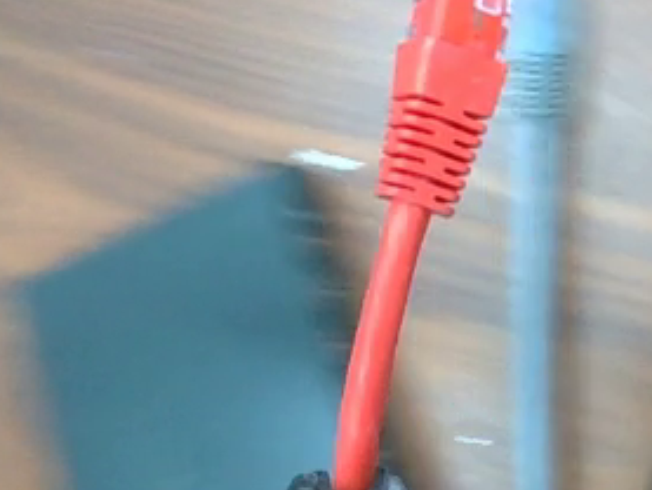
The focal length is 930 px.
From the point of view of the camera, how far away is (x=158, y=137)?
0.978ft

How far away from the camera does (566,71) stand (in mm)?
240

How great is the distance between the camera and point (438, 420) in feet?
0.807

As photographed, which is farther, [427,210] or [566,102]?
[566,102]

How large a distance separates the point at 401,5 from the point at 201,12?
0.066 meters

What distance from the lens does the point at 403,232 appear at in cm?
12.7

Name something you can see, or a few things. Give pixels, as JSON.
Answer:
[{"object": "grey cable", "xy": [535, 272]}, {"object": "red cable", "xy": [377, 366]}]

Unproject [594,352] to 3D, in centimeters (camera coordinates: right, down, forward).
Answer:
(6.7, 2.7, 22.9)

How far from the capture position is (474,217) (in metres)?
0.247

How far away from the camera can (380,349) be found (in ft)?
0.418

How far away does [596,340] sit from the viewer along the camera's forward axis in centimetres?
22.9

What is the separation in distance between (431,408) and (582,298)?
0.164 ft

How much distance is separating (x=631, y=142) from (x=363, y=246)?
7.6 cm

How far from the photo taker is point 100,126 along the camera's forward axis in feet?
1.016

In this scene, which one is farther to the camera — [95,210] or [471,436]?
[95,210]

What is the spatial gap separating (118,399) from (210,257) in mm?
51

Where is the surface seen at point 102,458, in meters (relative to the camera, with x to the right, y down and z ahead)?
(-0.065, 0.062, 0.267)

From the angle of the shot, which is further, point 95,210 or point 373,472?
point 95,210
